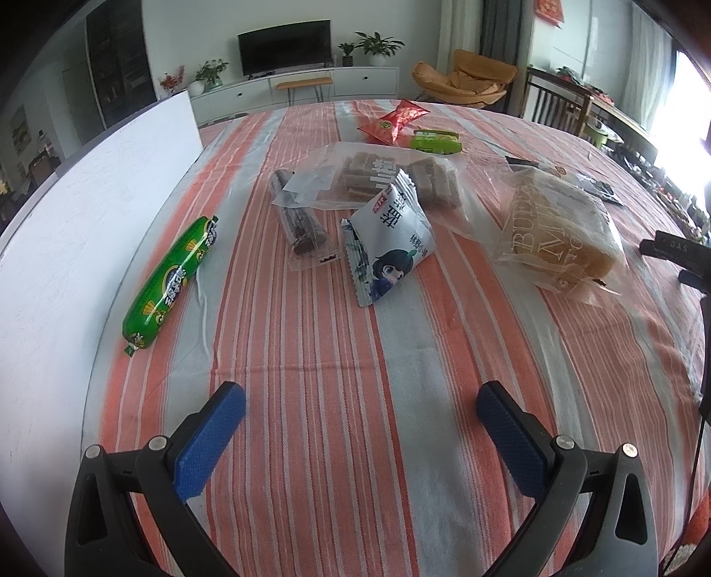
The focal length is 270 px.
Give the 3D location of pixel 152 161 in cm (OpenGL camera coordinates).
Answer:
(-20.3, 14.1, -18.2)

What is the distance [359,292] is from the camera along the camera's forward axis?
0.471 ft

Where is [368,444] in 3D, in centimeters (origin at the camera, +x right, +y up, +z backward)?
(0.4, -5.7, -10.2)

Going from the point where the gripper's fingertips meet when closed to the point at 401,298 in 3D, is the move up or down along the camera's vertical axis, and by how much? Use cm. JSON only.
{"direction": "up", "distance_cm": 3.8}

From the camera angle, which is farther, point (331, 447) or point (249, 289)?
point (249, 289)

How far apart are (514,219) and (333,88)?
8.725 ft

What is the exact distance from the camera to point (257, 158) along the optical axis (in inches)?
10.17

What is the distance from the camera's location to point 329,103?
402 millimetres

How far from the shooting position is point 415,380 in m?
0.118

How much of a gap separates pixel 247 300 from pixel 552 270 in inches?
7.17

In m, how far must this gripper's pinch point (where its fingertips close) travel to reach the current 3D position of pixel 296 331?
0.038

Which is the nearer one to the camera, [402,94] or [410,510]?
[410,510]

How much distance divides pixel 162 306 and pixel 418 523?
0.547 ft

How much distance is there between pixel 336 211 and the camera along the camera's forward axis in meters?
0.190

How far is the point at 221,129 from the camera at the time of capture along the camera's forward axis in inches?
14.03

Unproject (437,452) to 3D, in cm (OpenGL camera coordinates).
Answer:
(3.2, -6.1, -9.8)

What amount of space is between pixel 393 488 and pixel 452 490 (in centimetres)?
2.5

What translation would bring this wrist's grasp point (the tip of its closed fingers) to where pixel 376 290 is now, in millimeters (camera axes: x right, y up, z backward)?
(9, 42, -6)

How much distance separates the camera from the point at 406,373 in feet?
0.393

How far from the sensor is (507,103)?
1655mm

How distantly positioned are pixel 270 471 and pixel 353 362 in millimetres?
62

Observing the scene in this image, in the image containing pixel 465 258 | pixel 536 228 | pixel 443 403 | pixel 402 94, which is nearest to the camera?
pixel 443 403

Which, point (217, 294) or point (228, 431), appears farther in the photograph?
point (217, 294)

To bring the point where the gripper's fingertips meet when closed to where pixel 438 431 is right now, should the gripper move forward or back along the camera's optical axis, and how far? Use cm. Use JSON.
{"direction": "back", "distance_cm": 2.7}

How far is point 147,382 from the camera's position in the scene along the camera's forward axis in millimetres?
113

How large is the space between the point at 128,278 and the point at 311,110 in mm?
394

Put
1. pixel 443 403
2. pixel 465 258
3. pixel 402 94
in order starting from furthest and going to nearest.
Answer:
pixel 402 94
pixel 465 258
pixel 443 403
